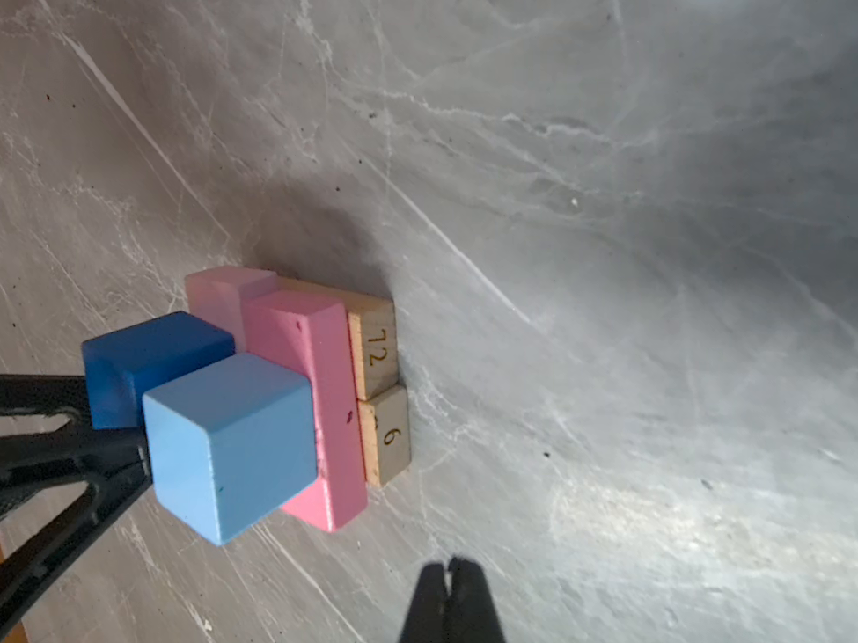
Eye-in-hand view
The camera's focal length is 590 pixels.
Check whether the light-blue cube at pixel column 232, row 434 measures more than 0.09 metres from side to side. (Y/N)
N

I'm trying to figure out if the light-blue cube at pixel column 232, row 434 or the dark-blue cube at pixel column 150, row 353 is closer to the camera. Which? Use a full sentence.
Of the two, the light-blue cube at pixel column 232, row 434 and the dark-blue cube at pixel column 150, row 353, the one nearest the camera is the light-blue cube.

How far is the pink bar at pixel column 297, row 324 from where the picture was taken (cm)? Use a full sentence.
Measured from the camera, the pink bar at pixel column 297, row 324 is 15.6 centimetres away.

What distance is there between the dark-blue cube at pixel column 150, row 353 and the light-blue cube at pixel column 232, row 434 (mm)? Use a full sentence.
Going straight from the dark-blue cube at pixel column 150, row 353 to the light-blue cube at pixel column 232, row 434 covers 42 millimetres.

